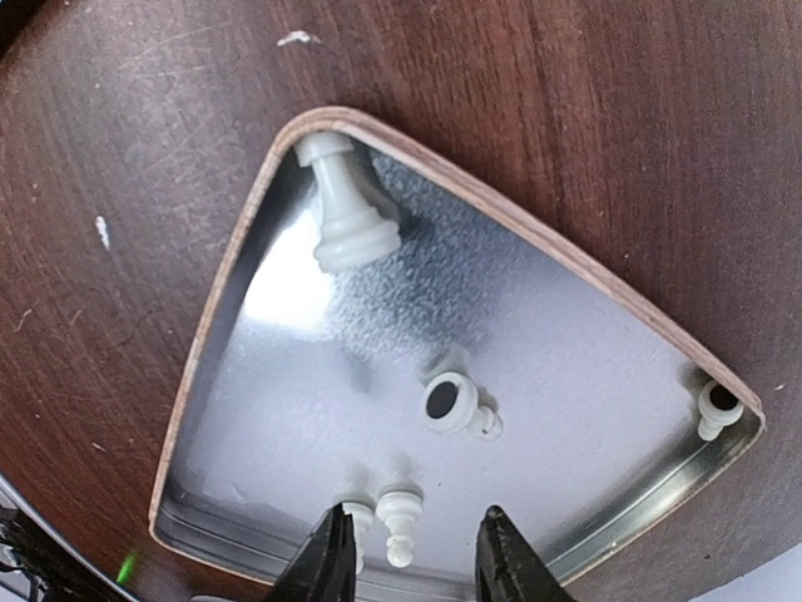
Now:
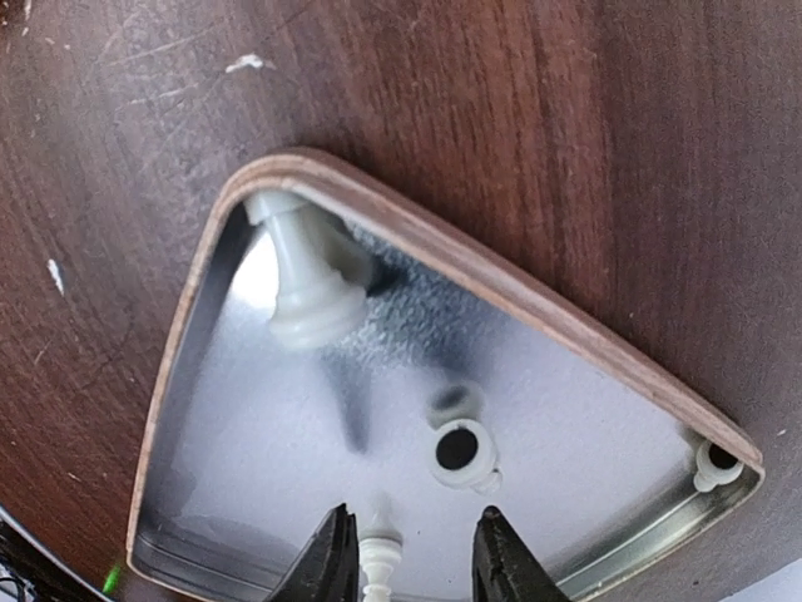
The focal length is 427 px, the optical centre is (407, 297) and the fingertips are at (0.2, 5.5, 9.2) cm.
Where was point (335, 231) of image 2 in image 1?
[367, 182]
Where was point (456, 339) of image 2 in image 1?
[474, 274]
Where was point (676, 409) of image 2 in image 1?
[673, 338]
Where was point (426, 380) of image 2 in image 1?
[446, 318]
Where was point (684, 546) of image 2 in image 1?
[692, 500]
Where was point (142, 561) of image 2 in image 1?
[163, 532]
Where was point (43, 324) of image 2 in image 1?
[84, 281]
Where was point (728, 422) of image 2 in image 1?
[725, 365]
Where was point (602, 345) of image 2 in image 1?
[601, 273]
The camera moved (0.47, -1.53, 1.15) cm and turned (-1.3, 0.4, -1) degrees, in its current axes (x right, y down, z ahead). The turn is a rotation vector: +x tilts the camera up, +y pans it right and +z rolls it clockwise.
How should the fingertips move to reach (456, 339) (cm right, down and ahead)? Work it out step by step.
In image 1: (474, 274)
Lens distortion: small
With the camera's turn undone = (474, 274) rotated by (1.3, -0.4, 1) degrees = (472, 265)
Disparity in y = 265 - 339 = -74 px
Pixels from centre = 265 - 297 = -32 px
Depth = (focal length × move down - pixels from centre × move ahead) / disparity = (427 × (-1.53) - (-32) × 1.15) / (-74) = (-653.31 - (-36.8)) / (-74) = -616.51 / (-74) = 8.3 cm
Right of the camera = (x - centre x) × depth / focal length = (456 - 407) × 8.3 / 427 = 1.0 cm
Down from the camera = (y - centre y) × depth / focal length = (339 - 297) × 8.3 / 427 = 0.8 cm
From the fingertips = (right, down, depth) - fingertips = (1.0, 0.8, 8.3) - (0.2, 5.5, 9.2) = (0.8, -4.7, -0.9) cm
If I closed now, would that point be between the fingertips? no
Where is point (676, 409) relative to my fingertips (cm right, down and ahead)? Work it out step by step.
In image 1: (673, 338)
Lens distortion: too large to triangulate
Estimated depth ≈ 7.8 cm
Right of the camera ≈ 5.8 cm
Down from the camera ≈ 2.4 cm
From the fingertips = (right, down, depth) - fingertips = (5.8, 2.4, 7.8) - (0.2, 5.5, 9.2) = (5.6, -3.1, -1.4) cm
If I closed now, would that point be between the fingertips? no
